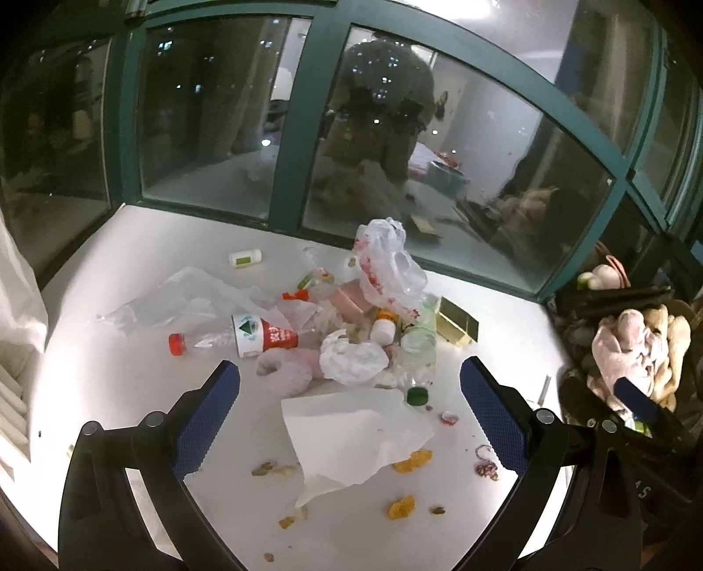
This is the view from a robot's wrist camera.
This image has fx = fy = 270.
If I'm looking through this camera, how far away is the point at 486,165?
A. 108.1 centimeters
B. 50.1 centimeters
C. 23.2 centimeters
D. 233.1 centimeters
B.
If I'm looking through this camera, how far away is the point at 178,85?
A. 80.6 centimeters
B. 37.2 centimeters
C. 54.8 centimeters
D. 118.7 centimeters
B.
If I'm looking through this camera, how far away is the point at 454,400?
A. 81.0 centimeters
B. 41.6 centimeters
B.
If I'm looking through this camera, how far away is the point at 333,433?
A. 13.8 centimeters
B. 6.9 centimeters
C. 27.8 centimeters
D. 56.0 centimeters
C.
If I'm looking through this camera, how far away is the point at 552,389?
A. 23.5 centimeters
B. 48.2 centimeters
B.
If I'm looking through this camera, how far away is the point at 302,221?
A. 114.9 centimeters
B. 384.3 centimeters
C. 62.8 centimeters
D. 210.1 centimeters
C.
